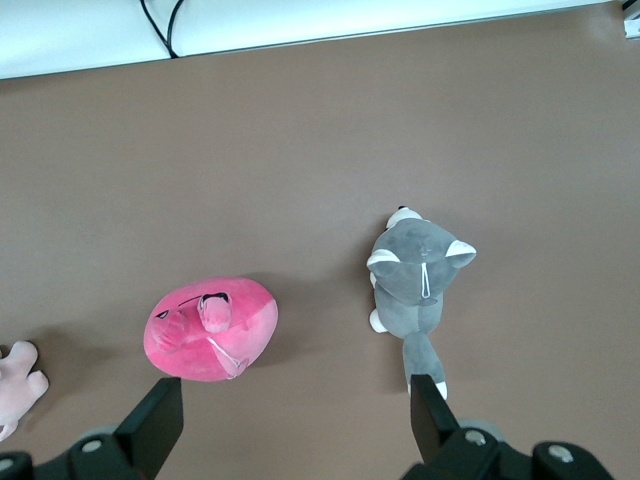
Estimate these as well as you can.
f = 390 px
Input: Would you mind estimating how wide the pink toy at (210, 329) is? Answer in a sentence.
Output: The pink toy at (210, 329) has a width of 175 millimetres.
